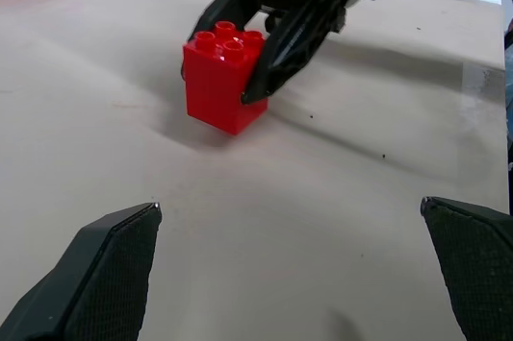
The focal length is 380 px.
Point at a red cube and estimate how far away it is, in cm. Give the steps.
Pixel: (224, 72)
Edges: (220, 22), (227, 132)
Size in the image = sqrt((227 - 220)**2 + (132 - 22)**2) = 110 px
True size ~ 5.4 cm
Depth = focal length * true size / size in the image = 380 * 5.4 / 110 = 18.7 cm
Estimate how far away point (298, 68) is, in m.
0.187
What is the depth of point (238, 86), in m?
0.171
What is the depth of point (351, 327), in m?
0.130
